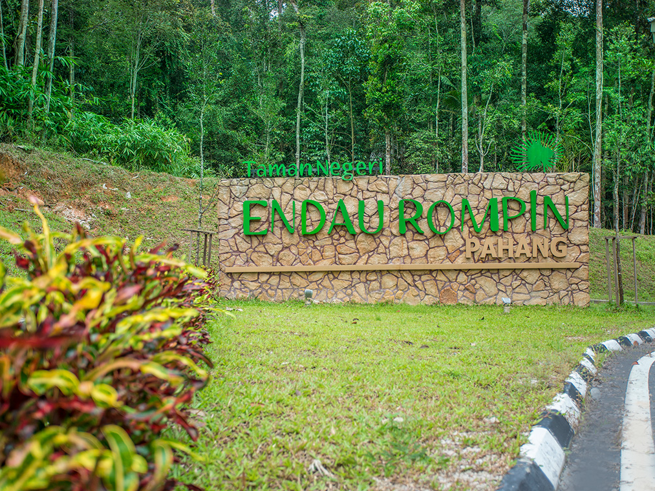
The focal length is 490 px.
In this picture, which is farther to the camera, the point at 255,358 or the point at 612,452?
the point at 255,358

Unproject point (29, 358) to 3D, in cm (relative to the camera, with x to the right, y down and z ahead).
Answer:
(-84, 32, 134)

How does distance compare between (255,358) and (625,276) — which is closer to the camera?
(255,358)

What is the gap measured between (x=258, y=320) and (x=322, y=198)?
3622 millimetres

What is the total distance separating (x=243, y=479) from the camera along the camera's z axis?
6.89ft

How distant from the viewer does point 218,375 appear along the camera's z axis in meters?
3.39

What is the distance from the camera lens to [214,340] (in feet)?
14.7

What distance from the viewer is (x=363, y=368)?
3.79 m

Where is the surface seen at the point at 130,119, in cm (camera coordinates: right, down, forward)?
(-665, -425, 1625)

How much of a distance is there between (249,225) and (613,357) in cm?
621

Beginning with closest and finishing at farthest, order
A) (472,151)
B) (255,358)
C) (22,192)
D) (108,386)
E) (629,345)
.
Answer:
(108,386) < (255,358) < (629,345) < (22,192) < (472,151)

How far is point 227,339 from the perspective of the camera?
463 cm

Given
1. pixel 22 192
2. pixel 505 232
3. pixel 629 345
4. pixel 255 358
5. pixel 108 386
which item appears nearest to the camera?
pixel 108 386

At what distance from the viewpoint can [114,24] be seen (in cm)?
1691

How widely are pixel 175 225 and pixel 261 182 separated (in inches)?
160

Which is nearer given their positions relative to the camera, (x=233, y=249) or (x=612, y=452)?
(x=612, y=452)

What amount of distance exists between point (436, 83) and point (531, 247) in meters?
13.8

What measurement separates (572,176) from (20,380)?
947 centimetres

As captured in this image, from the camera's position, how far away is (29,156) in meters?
11.4

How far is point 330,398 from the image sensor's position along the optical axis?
121 inches

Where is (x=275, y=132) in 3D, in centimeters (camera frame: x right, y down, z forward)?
(-241, -528, 2256)

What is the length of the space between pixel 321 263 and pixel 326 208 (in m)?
1.03

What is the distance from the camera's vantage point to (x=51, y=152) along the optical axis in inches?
476
